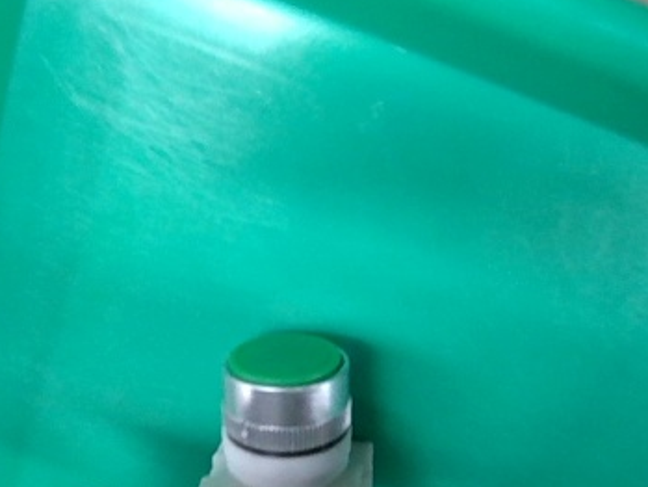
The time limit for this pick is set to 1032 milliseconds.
Tell me how far into the scene the green-capped button at (x=283, y=465) sits, measured from the camera. Answer in centimetres. Leave out the unit.
14.5
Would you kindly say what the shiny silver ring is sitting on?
The silver ring sits on top of a white base.
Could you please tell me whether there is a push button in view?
Yes, there is.
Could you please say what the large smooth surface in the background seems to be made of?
It looks like plastic.
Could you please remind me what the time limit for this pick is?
The time limit for this pick is 1032 milliseconds.
Can you tell how far the point at (x=492, y=460) is from the camera? Answer in centimetres. Leave out the unit.
16.8
